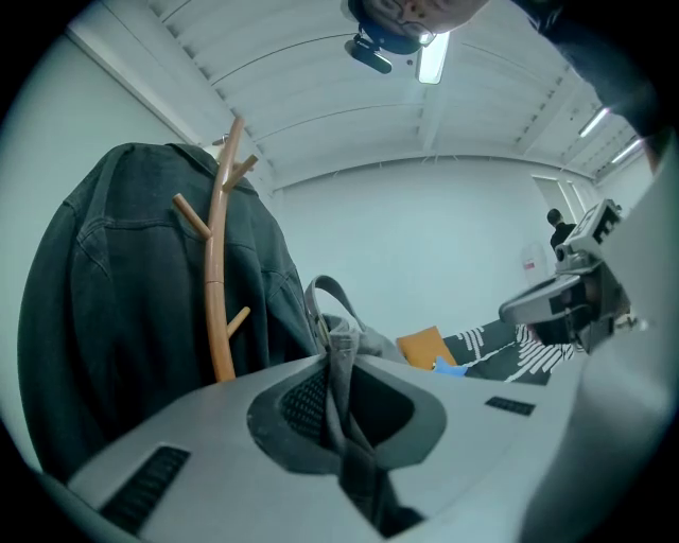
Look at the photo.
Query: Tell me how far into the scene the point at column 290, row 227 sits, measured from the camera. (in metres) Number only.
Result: 1.93
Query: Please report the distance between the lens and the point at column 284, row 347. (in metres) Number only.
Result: 0.33
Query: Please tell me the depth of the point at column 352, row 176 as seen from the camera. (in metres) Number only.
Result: 1.93
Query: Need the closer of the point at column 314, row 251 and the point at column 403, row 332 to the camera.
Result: point at column 403, row 332
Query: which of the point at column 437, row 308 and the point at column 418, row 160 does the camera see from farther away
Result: point at column 418, row 160
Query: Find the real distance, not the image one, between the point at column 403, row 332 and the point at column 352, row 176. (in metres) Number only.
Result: 1.99
